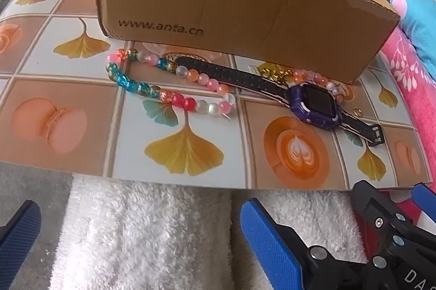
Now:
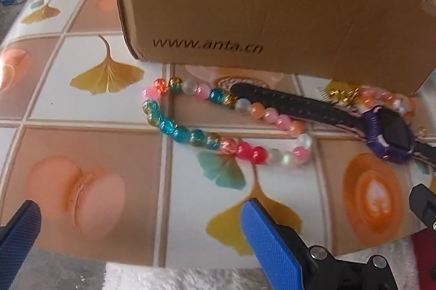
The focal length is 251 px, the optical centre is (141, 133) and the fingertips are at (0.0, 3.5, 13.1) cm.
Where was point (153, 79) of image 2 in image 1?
[116, 49]
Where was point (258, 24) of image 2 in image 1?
[198, 12]
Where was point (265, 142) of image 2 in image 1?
[196, 96]
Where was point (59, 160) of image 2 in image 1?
[40, 101]
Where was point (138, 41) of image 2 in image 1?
[108, 21]
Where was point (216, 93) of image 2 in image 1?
[162, 61]
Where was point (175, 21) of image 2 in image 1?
[136, 8]
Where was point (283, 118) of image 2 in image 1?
[214, 81]
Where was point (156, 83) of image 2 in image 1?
[118, 52]
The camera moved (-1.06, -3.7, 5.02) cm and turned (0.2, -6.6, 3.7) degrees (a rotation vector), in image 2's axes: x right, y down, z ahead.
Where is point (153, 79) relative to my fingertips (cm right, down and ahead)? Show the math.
Match in image 1: (116, 49)
Lens distortion: too large to triangulate
Depth ≈ 17.5 cm
Right of the camera = (x − centre x) × depth / focal length = (153 − 141) × 17.5 / 251 = 0.8 cm
Down from the camera = (y − centre y) × depth / focal length = (79 − 133) × 17.5 / 251 = -3.8 cm
Offset = (right, down, depth) − fingertips = (0.8, -3.8, 17.5) − (0.0, 3.5, 13.1) = (0.8, -7.3, 4.4) cm
Between the fingers? no
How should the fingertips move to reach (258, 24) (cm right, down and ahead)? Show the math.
Match in image 1: (198, 12)
Lens distortion: too large to triangulate
Depth ≈ 13.6 cm
Right of the camera ≈ 7.4 cm
Down from the camera ≈ -6.9 cm
Offset = (right, down, depth) − fingertips = (7.4, -6.9, 13.6) − (0.0, 3.5, 13.1) = (7.4, -10.4, 0.5) cm
Between the fingers? no
